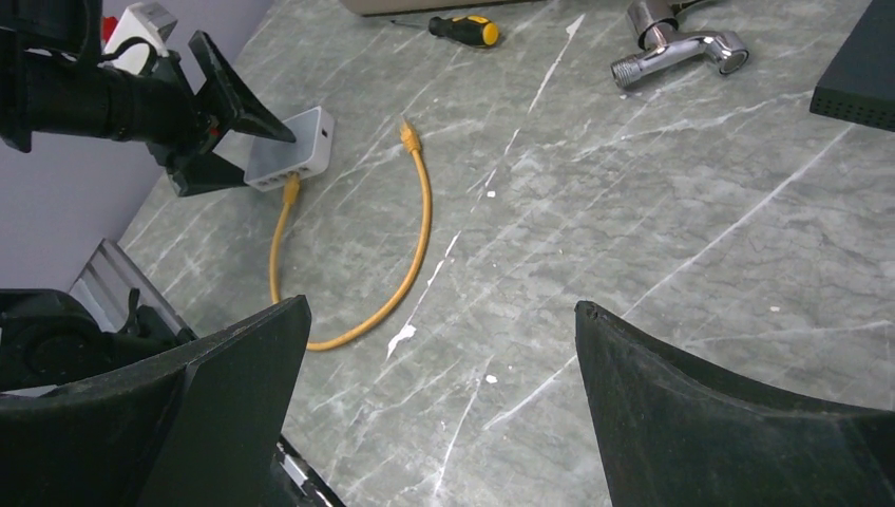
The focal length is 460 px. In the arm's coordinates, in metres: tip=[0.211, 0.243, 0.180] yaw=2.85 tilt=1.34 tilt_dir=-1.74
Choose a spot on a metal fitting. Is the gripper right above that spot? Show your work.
Metal fitting: at (675, 51)
Where the gripper would land: (579, 383)
Gap right in the picture ≈ 0.098 m
Gap up in the picture ≈ 0.210 m
Picture right, in the arm's axes = (cos(yaw), sin(yaw)) = (cos(2.85), sin(2.85)) = (-0.958, 0.287)
Picture up, in the arm's axes = (-sin(yaw), cos(yaw)) = (-0.287, -0.958)
Move = gap right × picture right + gap up × picture up = 0.098 × (-0.958, 0.287) + 0.210 × (-0.287, -0.958) = (-0.154, -0.173) m
Goal = tip + move = (0.211, 0.243) + (-0.154, -0.173) = (0.057, 0.070) m
Length of the move = √((-0.154)² + (-0.173)²) = 0.232 m
Lined up (within 0.02 m)? 0.232 ≥ 0.02, so no
